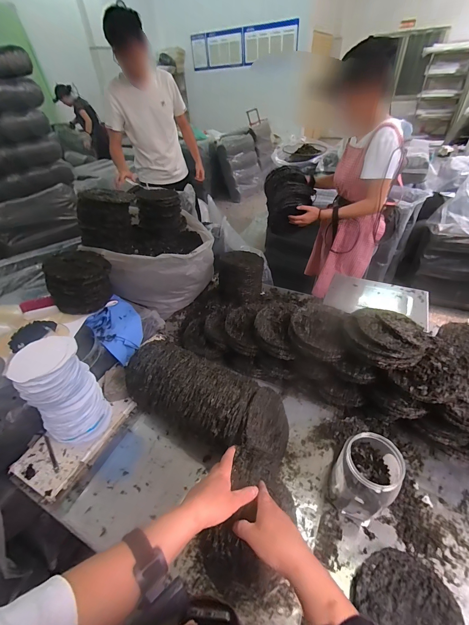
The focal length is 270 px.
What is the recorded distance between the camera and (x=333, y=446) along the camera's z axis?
30.30 inches

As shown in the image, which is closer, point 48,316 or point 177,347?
point 177,347

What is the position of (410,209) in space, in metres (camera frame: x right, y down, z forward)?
(1.103, -0.649, 1.721)

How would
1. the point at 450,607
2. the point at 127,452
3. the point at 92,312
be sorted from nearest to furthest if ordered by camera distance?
the point at 450,607 → the point at 127,452 → the point at 92,312

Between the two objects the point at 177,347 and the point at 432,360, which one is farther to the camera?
the point at 177,347

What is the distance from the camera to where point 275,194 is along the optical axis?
4.203ft

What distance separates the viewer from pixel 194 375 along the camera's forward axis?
720 mm

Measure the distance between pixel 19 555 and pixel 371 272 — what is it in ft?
7.31

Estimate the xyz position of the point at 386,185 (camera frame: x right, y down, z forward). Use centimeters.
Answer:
(60.5, -50.4, 108.8)

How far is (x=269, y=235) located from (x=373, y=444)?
67.51 inches

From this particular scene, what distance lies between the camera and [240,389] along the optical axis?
689mm

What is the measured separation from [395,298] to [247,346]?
568mm

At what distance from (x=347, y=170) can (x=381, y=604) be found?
1.38 m

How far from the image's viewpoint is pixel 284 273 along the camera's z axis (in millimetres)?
2224

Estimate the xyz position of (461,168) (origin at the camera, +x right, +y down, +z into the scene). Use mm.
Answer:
(1607, -1021, 1938)

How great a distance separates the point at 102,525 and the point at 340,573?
557mm

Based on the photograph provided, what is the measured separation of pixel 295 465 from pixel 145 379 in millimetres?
468

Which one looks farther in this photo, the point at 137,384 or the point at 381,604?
the point at 137,384

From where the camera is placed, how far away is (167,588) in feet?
1.12

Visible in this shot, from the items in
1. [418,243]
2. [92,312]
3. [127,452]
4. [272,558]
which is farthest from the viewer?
[418,243]

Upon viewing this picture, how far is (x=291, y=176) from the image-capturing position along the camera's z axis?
4.263 ft

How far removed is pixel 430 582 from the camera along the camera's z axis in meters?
0.56

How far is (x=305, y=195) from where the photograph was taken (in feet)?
3.97
